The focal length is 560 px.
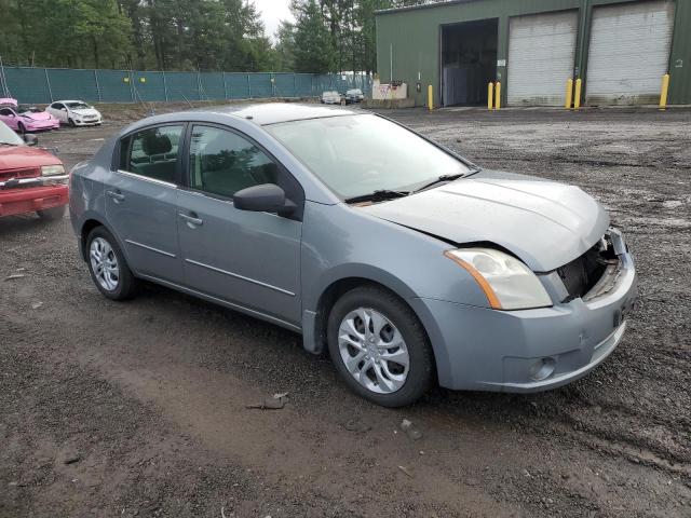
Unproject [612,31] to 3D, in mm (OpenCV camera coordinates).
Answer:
(12133, -10319, 25625)

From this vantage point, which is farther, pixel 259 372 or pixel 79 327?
pixel 79 327

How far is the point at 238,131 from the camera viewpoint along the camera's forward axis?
3.82 metres

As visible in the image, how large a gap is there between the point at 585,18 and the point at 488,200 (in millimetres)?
26874

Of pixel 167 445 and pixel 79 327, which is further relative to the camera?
pixel 79 327

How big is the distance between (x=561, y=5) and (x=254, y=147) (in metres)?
27.6

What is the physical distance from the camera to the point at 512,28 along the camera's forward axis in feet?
93.3

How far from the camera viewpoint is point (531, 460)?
2.71 metres

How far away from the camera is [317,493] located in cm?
258

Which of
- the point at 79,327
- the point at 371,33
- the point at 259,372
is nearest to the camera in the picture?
the point at 259,372

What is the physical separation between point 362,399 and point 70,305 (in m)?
3.12

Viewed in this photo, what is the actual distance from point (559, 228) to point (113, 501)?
265cm

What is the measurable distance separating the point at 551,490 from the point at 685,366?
1.48 metres

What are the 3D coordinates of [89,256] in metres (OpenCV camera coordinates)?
(-2.37, -0.02, 5.22)

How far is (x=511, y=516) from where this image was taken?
2.38 metres

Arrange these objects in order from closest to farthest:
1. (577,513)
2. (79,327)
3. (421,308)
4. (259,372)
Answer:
1. (577,513)
2. (421,308)
3. (259,372)
4. (79,327)

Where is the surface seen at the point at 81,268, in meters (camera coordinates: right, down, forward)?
(-2.89, 0.10, 6.18)

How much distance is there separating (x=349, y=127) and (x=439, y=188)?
91 centimetres

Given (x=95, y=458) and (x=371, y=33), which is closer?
(x=95, y=458)

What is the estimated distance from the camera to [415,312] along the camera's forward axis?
2934mm

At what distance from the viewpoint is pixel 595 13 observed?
2586 cm

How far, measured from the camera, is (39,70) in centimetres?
3612

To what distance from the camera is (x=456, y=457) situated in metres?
2.78
